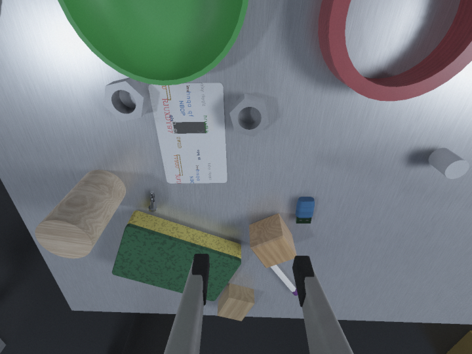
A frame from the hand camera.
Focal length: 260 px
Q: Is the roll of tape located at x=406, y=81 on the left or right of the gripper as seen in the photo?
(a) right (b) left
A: a
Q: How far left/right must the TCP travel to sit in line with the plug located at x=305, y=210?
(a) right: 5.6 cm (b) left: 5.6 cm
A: a
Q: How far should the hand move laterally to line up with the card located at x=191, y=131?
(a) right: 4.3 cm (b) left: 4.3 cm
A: b
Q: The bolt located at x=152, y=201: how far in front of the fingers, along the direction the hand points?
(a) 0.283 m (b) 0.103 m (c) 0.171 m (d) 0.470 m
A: b
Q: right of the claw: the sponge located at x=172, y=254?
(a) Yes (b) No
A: b
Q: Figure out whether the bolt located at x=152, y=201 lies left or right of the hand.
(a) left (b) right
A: a
